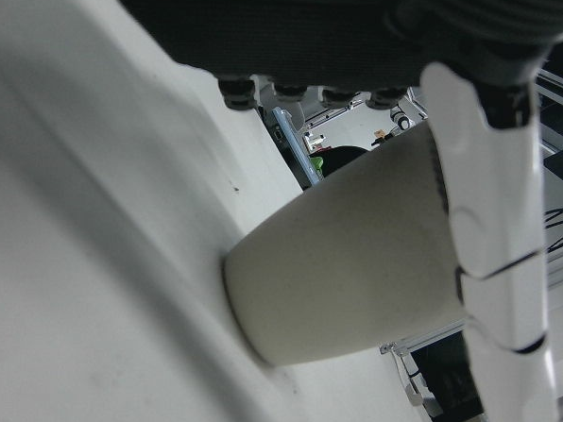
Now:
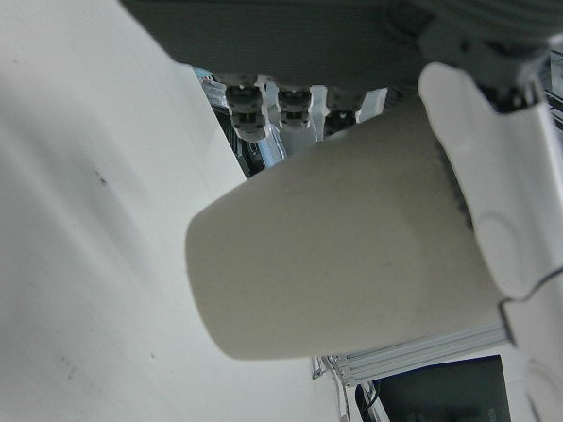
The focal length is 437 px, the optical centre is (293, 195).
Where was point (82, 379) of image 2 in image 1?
[298, 391]
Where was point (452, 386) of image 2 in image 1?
hidden
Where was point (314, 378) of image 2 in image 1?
[382, 354]
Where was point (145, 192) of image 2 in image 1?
[255, 194]
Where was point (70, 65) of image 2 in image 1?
[179, 73]
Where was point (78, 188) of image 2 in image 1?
[228, 199]
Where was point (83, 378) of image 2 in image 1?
[298, 389]
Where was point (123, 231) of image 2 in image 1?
hidden
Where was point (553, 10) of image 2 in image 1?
on the gripper
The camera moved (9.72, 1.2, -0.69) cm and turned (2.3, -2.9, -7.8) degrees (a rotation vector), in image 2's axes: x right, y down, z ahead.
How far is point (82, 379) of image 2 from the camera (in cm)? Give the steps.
Same point in image 1: (298, 391)
Lens distortion: small
Without the rotation = (298, 391) rotated by (-2.3, 2.9, 7.8) degrees = (292, 413)
Shift in x = 292 − 82 = 210 px
Pixels from centre = 292 − 293 = -1 px
Depth = (focal length × move right − pixels from centre × move ahead) ÷ shift = (437 × 9.72 − (-1) × (-0.69)) ÷ 210 = (4247.64 − 0.69) ÷ 210 = 4246.95 ÷ 210 = 20.2 cm
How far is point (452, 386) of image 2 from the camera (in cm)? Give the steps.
Same point in image 1: hidden, so can't triangulate
Depth ≈ 117.7 cm
